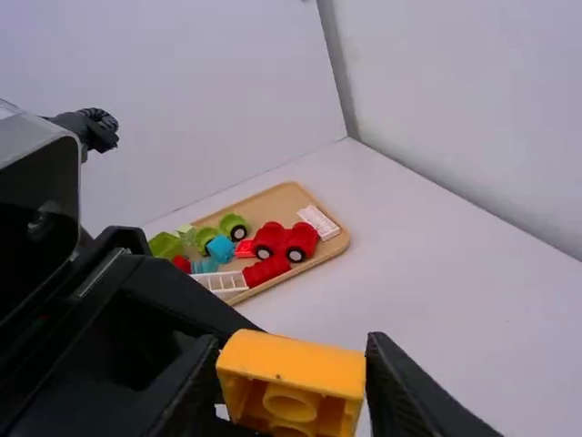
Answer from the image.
| the small yellow block located at <292, 359> depth estimate (inches) | 3 |
| the spot at pixel <335, 349>/the spot at pixel <125, 25> closer to camera | spot at pixel <335, 349> |
| farther of the spot at pixel <293, 214> and the spot at pixel <217, 382> | spot at pixel <293, 214> |
| excess range of the spot at pixel <562, 306> relative to the spot at pixel <54, 368> (inches) | 10 |
| the spot at pixel <408, 157> camera depth (inches) | 27 |
